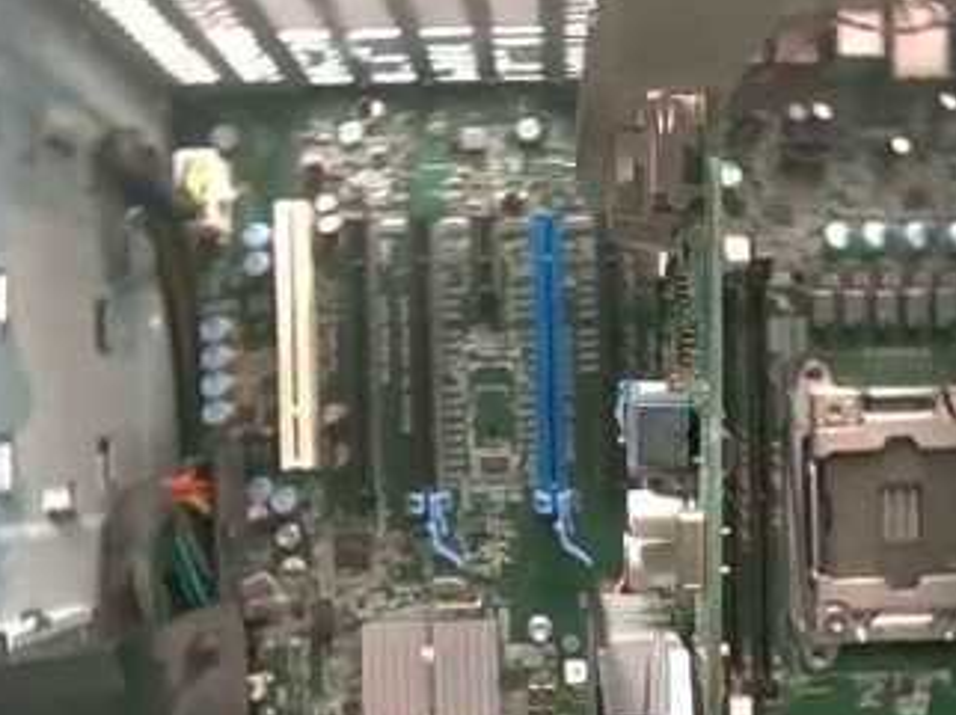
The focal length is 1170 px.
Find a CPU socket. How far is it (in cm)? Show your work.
Pixel: (901, 467)
Edge pixels: (899, 388), (903, 643)
Apparent size = sqrt((903 - 899)^2 + (643 - 388)^2) = 255 px
True size ≈ 8.5 cm
Depth = focal length * true size / apparent size = 1170 * 8.5 / 255 = 39.0 cm
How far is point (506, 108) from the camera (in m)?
0.386
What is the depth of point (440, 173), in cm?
38.6
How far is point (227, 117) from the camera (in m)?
0.382
